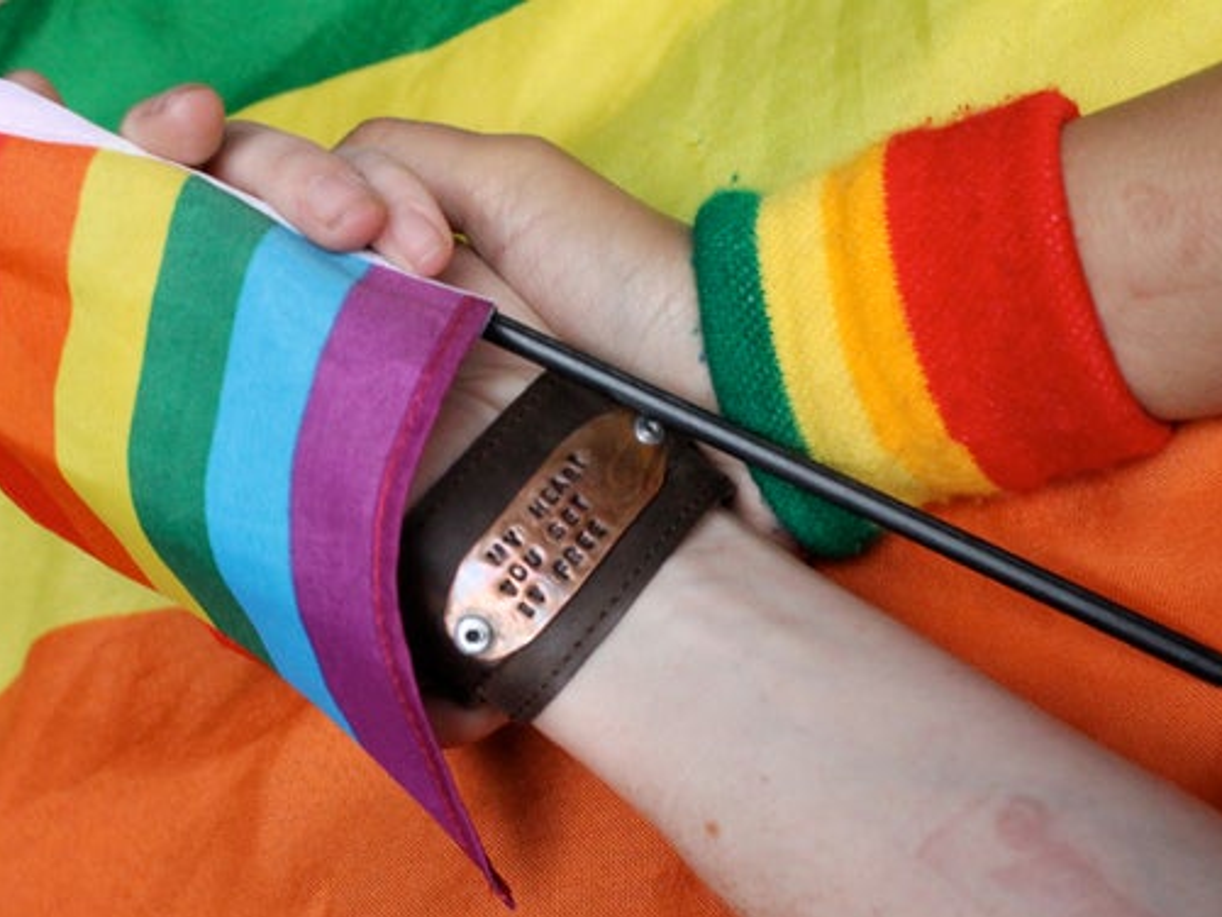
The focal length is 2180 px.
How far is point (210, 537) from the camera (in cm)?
40.0
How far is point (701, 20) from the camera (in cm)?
50.7
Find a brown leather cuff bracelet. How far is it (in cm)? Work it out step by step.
Location: (542, 542)
Opposite edges: (425, 684), (647, 420)
Size in pixels = sqrt((647 - 425)^2 + (684 - 420)^2) = 345 px
Physical size ≈ 6.2 cm
Distance = focal length * physical size / size in pixels = 2180 * 6.2 / 345 = 39.2 cm
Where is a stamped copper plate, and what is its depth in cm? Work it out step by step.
Location: (552, 537)
Opposite edges: (459, 649), (635, 420)
Size in pixels = sqrt((635 - 459)^2 + (649 - 420)^2) = 289 px
Physical size ≈ 5.2 cm
Distance = focal length * physical size / size in pixels = 2180 * 5.2 / 289 = 39.2 cm
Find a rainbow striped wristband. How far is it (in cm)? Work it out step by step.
Location: (915, 323)
Opposite edges: (701, 303), (1106, 342)
Size in pixels = sqrt((1106 - 701)^2 + (342 - 303)^2) = 407 px
Physical size ≈ 7.3 cm
Distance = focal length * physical size / size in pixels = 2180 * 7.3 / 407 = 39.1 cm
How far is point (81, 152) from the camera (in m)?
0.419
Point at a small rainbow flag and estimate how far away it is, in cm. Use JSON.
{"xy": [186, 393], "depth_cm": 40.0}
